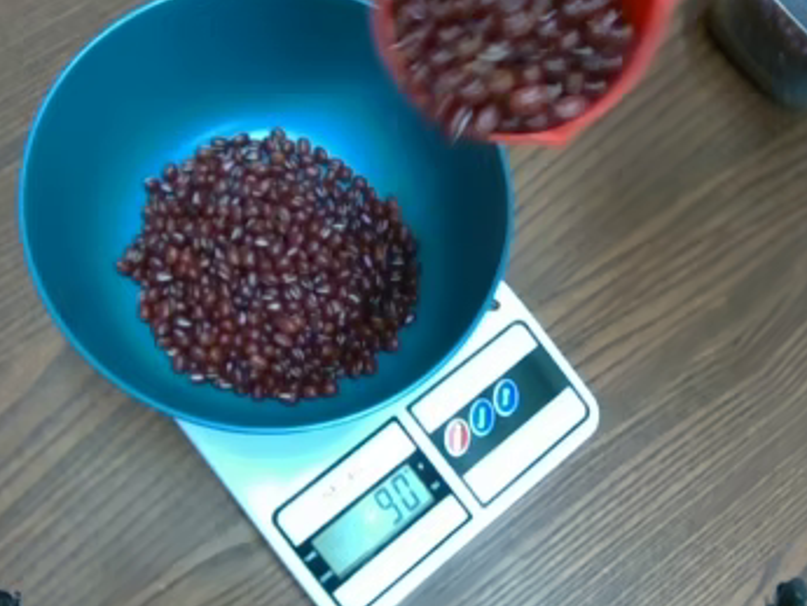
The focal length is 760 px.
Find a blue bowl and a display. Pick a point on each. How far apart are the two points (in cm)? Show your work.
Blue bowl: at (244, 57), depth ≈ 30.2 cm
Display: at (368, 525), depth ≈ 31.9 cm
Gap across the image ≈ 19.6 cm
Depth gap = 31.9 - 30.2 = 1.7 cm
Total distance = sqrt(gap across the image^2 + depth gap^2) = sqrt(19.6^2 + 1.7^2) = 19.7 cm
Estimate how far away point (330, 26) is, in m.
0.289
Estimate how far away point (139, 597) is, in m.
0.318
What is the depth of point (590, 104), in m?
0.169
